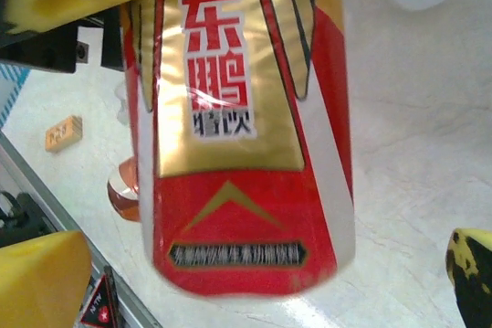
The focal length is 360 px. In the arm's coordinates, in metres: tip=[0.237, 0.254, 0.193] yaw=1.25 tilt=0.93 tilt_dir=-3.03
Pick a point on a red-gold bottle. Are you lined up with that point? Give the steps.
Red-gold bottle: at (248, 122)
Where the gripper would land if it went straight down: (267, 248)
Offset right in the picture ≈ 0.005 m (measured parallel to the ground, though from here the point appears left of the landing spot)
Offset up in the picture ≈ 0.028 m
Picture right, in the arm's axes = (cos(yaw), sin(yaw)) = (cos(1.25), sin(1.25)) = (0.315, 0.949)
Picture up, in the arm's axes = (-sin(yaw), cos(yaw)) = (-0.949, 0.315)
Move = offset right · picture right + offset up · picture up = 0.005 · (0.315, 0.949) + 0.028 · (-0.949, 0.315) = (-0.025, 0.014) m
New position = tip + move = (0.237, 0.254) + (-0.025, 0.014) = (0.212, 0.268) m
Length of the move = √((-0.025)² + 0.014²) = 0.029 m
Lined up (within 0.02 m)? 0.029 ≥ 0.02, so no
